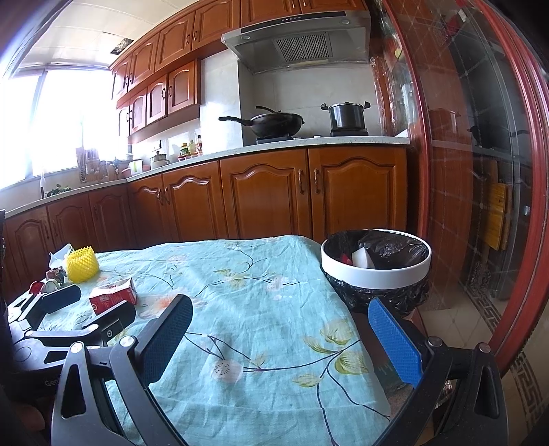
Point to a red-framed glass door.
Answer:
(480,172)

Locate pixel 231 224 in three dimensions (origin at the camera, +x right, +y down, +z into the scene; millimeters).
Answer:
(-256, -60, 1112)

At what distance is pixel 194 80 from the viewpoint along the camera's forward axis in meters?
1.159

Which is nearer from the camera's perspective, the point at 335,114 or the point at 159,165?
the point at 335,114

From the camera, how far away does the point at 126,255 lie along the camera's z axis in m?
0.503

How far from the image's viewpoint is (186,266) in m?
0.413

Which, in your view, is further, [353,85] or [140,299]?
[353,85]

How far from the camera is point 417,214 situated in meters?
0.847

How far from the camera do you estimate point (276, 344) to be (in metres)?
0.197

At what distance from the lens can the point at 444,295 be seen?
0.516m

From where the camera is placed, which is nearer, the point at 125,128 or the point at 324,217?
the point at 324,217

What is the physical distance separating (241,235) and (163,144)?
1.439 m

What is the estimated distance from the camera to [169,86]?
4.008ft

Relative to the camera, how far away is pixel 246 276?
0.350 m

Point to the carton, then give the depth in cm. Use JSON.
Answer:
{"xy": [113, 296], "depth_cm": 24.9}

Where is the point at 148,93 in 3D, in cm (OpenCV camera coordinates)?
(-116.4, -126.3, 128.9)

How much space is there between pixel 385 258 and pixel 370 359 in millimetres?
265

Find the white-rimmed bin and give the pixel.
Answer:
[376,266]

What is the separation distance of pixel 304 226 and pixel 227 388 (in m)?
0.885

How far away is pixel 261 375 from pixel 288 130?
120.3 centimetres
